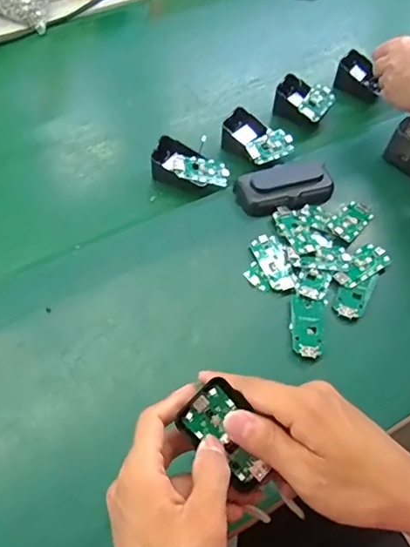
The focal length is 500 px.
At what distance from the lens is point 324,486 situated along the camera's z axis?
294 mm

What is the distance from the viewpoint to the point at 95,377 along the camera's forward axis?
450 mm

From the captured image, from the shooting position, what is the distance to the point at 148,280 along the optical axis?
50.1 cm

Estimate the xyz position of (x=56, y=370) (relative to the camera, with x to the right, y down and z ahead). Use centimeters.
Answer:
(-13.4, 8.8, 44.6)

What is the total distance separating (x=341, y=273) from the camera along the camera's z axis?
1.698 feet

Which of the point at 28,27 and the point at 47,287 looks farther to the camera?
the point at 28,27

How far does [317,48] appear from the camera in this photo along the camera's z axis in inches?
29.91

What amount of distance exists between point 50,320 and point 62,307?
0.056 feet

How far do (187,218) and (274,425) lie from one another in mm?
286

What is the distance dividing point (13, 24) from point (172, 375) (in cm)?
58.7

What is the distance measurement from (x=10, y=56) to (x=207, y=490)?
0.714m

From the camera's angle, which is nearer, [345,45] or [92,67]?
[345,45]

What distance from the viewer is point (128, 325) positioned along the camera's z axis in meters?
0.476

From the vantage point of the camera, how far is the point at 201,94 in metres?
0.682

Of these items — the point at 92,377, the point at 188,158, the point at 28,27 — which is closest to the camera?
the point at 92,377

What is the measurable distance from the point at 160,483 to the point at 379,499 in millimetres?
123

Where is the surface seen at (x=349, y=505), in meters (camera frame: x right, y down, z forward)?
(0.082, 0.132, 0.292)

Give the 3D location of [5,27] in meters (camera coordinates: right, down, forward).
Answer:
(-0.293, -0.362, 0.715)

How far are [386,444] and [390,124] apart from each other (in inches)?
18.81

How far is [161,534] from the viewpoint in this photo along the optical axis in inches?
10.52

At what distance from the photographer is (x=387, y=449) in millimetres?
307

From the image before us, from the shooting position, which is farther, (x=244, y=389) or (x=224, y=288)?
(x=224, y=288)

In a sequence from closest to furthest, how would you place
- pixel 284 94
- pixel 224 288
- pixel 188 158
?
pixel 224 288 < pixel 188 158 < pixel 284 94
